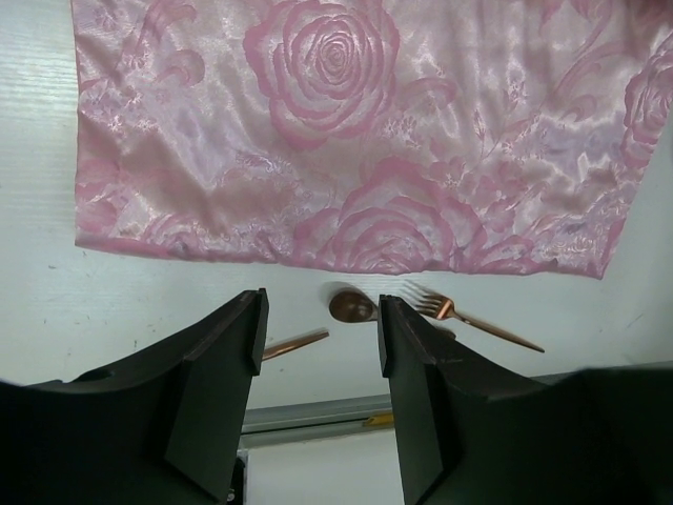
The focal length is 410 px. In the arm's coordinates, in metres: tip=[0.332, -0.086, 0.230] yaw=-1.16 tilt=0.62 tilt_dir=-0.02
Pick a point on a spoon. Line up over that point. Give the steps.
Spoon: at (351, 305)
Going straight down, the gripper lands at: (256, 198)
Offset right in the picture: about 0.084 m
Offset up in the picture: about -0.108 m
Picture right, in the arm's axes = (cos(yaw), sin(yaw)) = (cos(-1.16), sin(-1.16)) = (0.399, -0.917)
Picture up, in the arm's axes = (-sin(yaw), cos(yaw)) = (0.917, 0.399)
Move = offset right * picture right + offset up * picture up = 0.084 * (0.399, -0.917) + (-0.108) * (0.917, 0.399) = (-0.066, -0.120) m
New position = tip + move = (0.332, -0.086) + (-0.066, -0.120) = (0.266, -0.206) m
Distance to move = sqrt((-0.066)^2 + (-0.120)^2) = 0.137 m
Lined up before the move (within 0.02 m)? 0.137 >= 0.02, so no
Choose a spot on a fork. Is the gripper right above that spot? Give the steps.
Fork: at (431, 304)
Going straight down, the gripper lands at: (256, 198)
Offset right in the picture: about 0.176 m
Offset up in the picture: about -0.124 m
Picture right, in the arm's axes = (cos(yaw), sin(yaw)) = (cos(-1.16), sin(-1.16)) = (0.399, -0.917)
Picture up, in the arm's axes = (-sin(yaw), cos(yaw)) = (0.917, 0.399)
Move = offset right * picture right + offset up * picture up = 0.176 * (0.399, -0.917) + (-0.124) * (0.917, 0.399) = (-0.043, -0.211) m
New position = tip + move = (0.332, -0.086) + (-0.043, -0.211) = (0.289, -0.297) m
Distance to move = sqrt((-0.043)^2 + (-0.211)^2) = 0.215 m
Lined up (within 0.02 m)? 0.215 >= 0.02, so no
